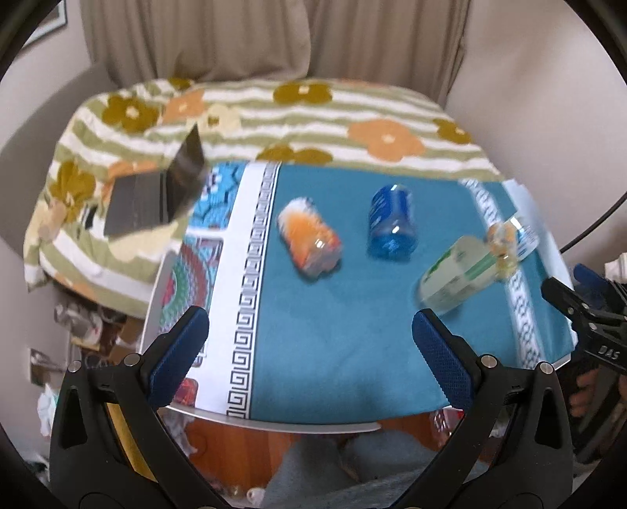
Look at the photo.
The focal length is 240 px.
closest to cam between the point at [459, 190] and the point at [216, 269]? point at [216, 269]
need distance the point at [459, 190] to the point at [218, 232]
In cm, please. 46.0
How do the point at [218, 232] and the point at [382, 157] compare, which is closer to the camera? point at [218, 232]
The point at [174, 314] from the point at [382, 157], distance in cm? 73.7
Work out how far the point at [174, 314] is from the camera's viewpoint. In cm, please. 26.0
The point at [140, 317] from the point at [398, 297], distance in cm? 70.9
